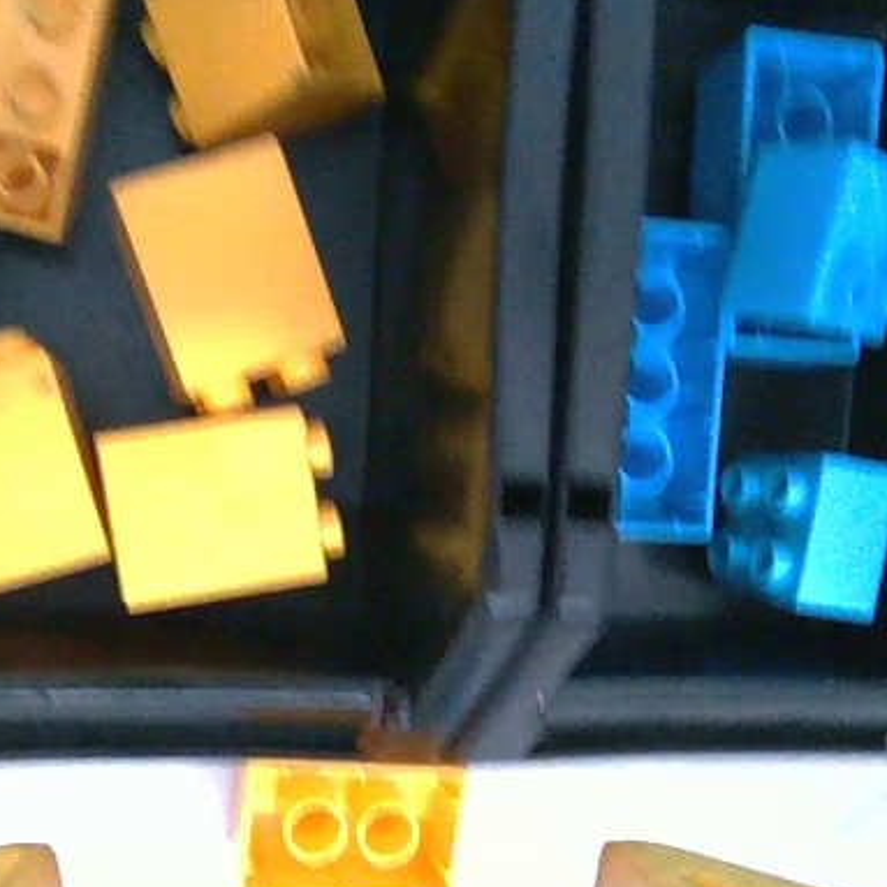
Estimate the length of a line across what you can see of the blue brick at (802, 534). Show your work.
Physical size ≈ 3.3 cm
Edges: (790, 610), (815, 454)
Size in pixels = √((815 − 790)² + (610 − 454)²) = 158 px
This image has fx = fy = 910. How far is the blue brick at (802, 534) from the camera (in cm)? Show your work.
Distance from the camera = focal length × physical size ÷ size in pixels = 910 × 3.3 ÷ 158 = 19.0 cm
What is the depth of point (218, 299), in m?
0.164
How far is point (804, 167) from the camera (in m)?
0.171
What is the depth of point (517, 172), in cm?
12.7
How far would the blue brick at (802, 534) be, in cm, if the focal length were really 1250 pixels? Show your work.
Distance from the camera = focal length × physical size ÷ size in pixels = 1250 × 3.3 ÷ 158 = 26.1 cm
